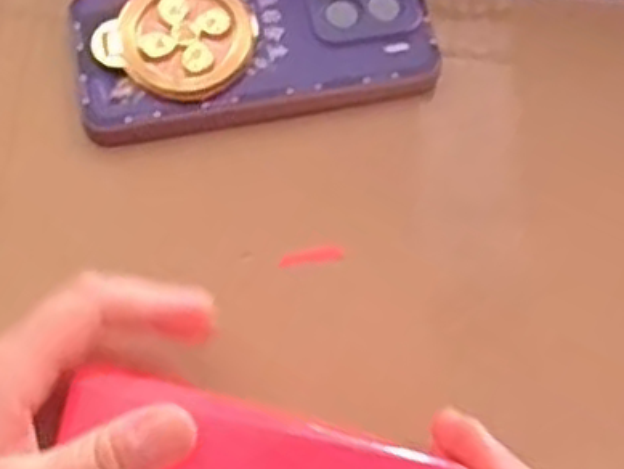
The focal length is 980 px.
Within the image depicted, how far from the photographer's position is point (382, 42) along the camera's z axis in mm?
418

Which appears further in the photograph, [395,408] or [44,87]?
[44,87]

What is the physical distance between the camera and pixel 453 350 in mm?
384

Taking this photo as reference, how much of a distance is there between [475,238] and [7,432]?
0.207 metres

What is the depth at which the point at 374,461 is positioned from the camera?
13.24 inches

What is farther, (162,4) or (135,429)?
(162,4)

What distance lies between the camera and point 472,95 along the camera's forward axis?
1.410ft

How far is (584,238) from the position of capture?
1.337ft

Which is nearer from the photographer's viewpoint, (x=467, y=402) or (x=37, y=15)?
(x=467, y=402)

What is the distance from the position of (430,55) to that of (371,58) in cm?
2.5

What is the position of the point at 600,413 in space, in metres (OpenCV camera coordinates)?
(0.107, 0.066, 0.377)

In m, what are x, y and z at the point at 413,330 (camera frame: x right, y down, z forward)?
(0.039, 0.037, 0.387)

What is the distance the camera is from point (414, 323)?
388 mm

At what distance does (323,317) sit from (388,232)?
47 millimetres

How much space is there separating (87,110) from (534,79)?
19.2 cm

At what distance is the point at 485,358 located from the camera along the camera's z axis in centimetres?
38.4

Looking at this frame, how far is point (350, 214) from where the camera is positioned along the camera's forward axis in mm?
404

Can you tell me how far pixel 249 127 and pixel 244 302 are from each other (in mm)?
77

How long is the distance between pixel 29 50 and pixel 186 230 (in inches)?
4.38

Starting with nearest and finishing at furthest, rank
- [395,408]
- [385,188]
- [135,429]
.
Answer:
1. [135,429]
2. [395,408]
3. [385,188]

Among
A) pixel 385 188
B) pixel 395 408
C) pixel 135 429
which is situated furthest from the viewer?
pixel 385 188

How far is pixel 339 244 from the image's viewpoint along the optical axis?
1.303 ft

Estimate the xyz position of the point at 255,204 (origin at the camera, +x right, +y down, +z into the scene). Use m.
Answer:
(-0.023, -0.012, 0.399)
